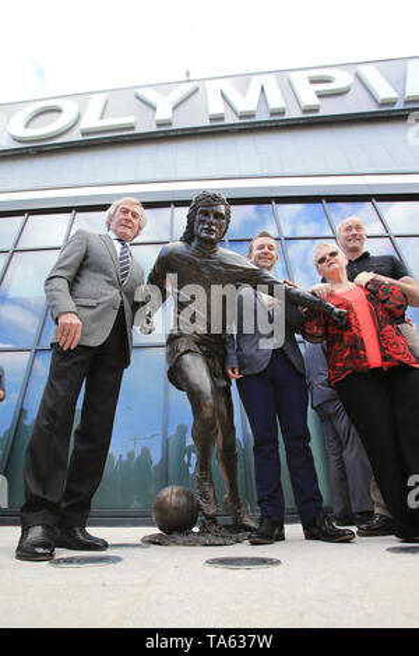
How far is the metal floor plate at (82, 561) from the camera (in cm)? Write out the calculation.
Endpoints: (51, 562), (122, 559)
Real span ≈ 33.3 cm
Span in pixels = sqrt((122 - 51)^2 + (562 - 559)^2) = 71 px
Focal length ≈ 380 px
Depth = focal length * real span / span in pixels = 380 * 33.3 / 71 = 178.2 cm
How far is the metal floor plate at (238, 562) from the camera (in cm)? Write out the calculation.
Endpoints: (205, 562), (281, 562)
Real span ≈ 33.8 cm
Span in pixels = 281 - 205 = 76 px
Depth = focal length * real span / span in pixels = 380 * 33.8 / 76 = 169.0 cm
